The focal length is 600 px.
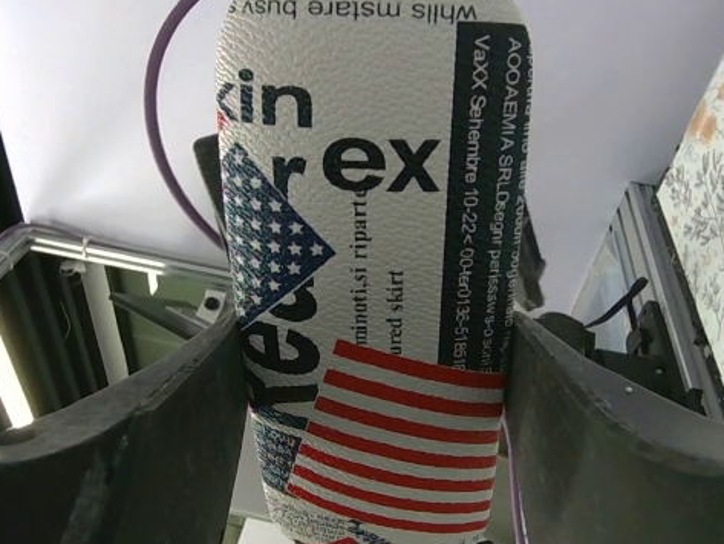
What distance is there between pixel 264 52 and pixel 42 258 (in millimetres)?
3287

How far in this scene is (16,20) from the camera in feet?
2.546

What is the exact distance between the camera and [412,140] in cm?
11.1

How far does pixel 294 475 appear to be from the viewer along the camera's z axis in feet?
0.474

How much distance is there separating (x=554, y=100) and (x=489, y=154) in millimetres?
666

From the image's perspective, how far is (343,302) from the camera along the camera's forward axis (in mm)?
125

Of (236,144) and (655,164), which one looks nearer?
(236,144)

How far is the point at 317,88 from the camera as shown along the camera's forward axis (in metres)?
0.109

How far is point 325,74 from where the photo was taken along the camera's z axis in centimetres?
10.8

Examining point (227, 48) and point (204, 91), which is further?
point (204, 91)

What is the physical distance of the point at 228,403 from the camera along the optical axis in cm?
12.4

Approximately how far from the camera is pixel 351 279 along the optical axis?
123mm

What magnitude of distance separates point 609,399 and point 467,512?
0.070 m

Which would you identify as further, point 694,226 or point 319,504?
point 694,226

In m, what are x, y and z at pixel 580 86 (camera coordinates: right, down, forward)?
(0.262, -0.221, 0.698)

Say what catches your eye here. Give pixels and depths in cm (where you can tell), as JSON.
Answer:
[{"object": "purple cable", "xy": [147, 88]}, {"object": "shut case", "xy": [374, 166], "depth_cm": 11.4}]

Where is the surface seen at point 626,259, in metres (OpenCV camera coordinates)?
(0.324, -0.015, 0.721)

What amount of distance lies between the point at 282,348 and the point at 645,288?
61.0 centimetres
